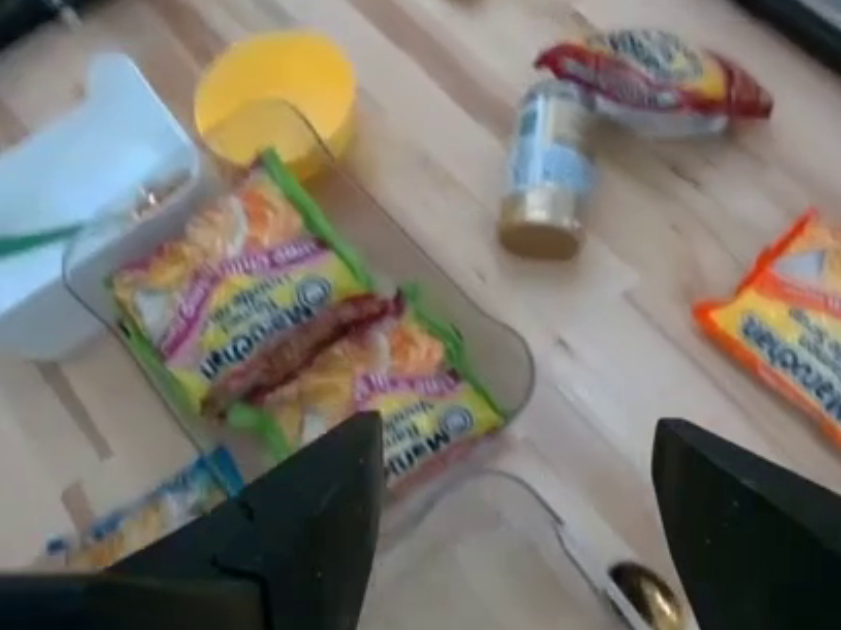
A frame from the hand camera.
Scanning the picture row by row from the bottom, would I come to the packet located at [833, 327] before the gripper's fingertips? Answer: No.
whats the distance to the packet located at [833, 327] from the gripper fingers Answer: Around 374 millimeters to the packet located at [833, 327].
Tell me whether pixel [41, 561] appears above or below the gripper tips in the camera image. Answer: In the camera image, pixel [41, 561] is below the gripper tips.
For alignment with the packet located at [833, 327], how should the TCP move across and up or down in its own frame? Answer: The gripper should go 220 millimeters right and 88 millimeters down.
